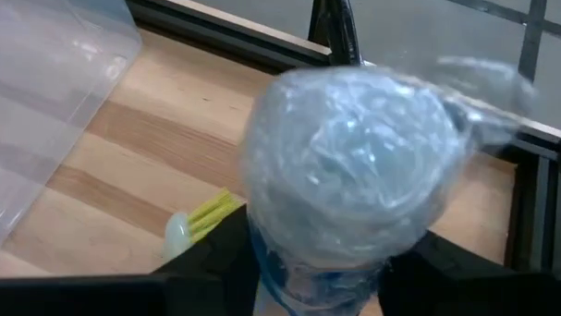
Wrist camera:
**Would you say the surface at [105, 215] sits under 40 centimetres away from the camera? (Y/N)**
Y.

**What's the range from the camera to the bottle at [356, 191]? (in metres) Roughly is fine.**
0.07 metres.

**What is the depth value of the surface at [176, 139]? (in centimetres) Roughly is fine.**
21 centimetres.

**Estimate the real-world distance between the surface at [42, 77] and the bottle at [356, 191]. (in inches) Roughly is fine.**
10 inches.

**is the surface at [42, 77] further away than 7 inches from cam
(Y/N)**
Y.

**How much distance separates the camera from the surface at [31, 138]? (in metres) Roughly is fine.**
0.21 metres.

